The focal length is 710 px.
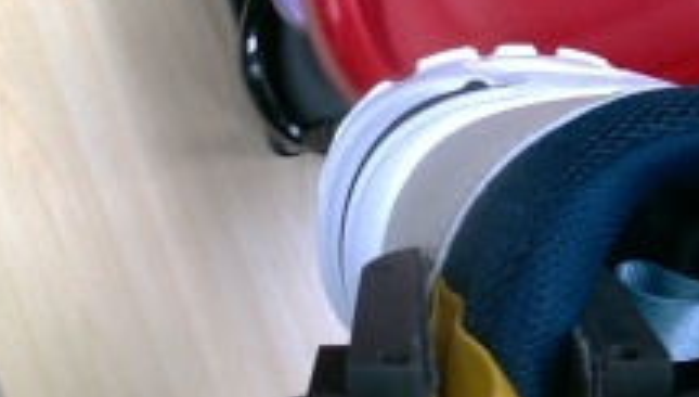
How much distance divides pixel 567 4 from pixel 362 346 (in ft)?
0.612

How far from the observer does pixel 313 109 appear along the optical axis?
44.4cm

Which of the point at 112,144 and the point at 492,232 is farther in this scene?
the point at 112,144

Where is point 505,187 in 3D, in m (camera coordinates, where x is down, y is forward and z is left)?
(-0.002, 0.102, -0.023)

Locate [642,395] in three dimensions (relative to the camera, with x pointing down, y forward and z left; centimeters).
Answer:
(2.2, 7.4, -3.2)

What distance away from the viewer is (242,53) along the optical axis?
1.436ft

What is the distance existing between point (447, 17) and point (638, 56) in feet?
0.213

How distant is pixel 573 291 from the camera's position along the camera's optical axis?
0.087 meters

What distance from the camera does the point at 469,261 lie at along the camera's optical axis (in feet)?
0.320

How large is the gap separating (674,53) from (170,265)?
1.306ft

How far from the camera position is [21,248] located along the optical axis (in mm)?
509

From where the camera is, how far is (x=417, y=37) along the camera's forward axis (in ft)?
0.803

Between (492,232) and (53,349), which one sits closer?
(492,232)

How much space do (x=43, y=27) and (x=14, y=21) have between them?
0.058 ft

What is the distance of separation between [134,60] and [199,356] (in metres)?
0.218

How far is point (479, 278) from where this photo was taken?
0.093m

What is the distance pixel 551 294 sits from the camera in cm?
8.6

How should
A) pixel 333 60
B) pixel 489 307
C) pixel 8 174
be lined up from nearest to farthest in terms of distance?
pixel 489 307 < pixel 333 60 < pixel 8 174

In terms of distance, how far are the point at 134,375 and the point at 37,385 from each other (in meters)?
0.065

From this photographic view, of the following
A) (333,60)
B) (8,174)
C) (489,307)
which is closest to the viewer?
(489,307)

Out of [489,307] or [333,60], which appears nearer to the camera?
[489,307]

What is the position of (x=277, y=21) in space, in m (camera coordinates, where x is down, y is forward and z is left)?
(-0.101, 0.423, 0.039)

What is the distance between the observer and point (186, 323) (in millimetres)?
532
